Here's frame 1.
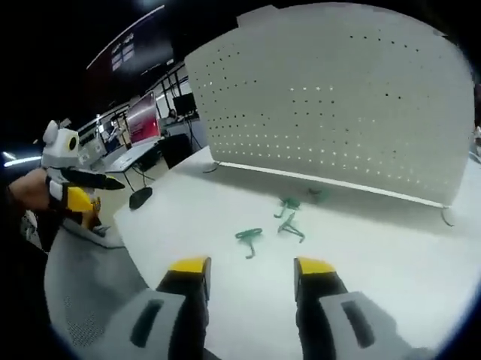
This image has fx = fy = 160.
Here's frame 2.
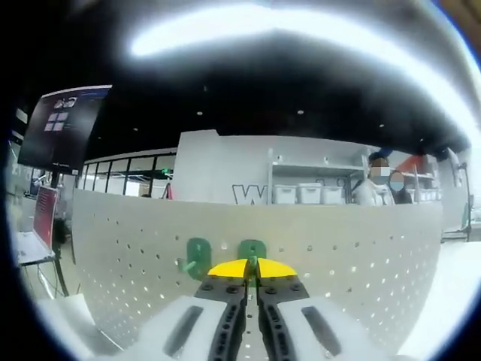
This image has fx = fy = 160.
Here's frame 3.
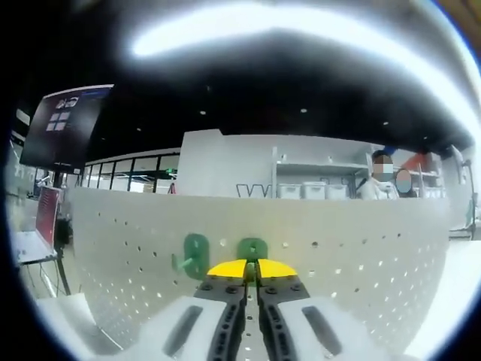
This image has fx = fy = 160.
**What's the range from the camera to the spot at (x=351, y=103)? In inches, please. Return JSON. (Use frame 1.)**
{"value_in": 8.1}

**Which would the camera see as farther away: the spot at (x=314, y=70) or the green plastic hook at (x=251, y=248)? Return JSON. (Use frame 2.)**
{"value": "spot at (x=314, y=70)"}

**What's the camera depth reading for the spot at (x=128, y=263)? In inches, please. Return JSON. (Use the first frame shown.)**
{"value_in": 9.1}

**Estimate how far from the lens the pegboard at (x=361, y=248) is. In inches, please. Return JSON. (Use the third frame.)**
{"value_in": 4.3}

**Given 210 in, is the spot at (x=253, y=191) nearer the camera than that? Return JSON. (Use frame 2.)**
{"value": true}

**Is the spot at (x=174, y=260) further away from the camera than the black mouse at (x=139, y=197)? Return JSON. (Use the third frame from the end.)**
{"value": false}

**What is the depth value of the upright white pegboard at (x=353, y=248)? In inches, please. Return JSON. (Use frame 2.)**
{"value_in": 4.8}

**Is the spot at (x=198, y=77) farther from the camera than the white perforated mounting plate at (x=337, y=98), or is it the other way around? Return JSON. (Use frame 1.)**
{"value": "spot at (x=198, y=77)"}

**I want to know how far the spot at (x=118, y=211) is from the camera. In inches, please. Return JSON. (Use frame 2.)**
{"value_in": 6.0}

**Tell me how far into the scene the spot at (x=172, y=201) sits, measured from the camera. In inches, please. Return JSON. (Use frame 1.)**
{"value_in": 15.3}

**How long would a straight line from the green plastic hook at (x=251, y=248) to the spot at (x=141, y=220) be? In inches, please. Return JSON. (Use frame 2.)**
{"value_in": 5.0}

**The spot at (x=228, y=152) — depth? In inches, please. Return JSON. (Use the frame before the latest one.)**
{"value_in": 111.5}

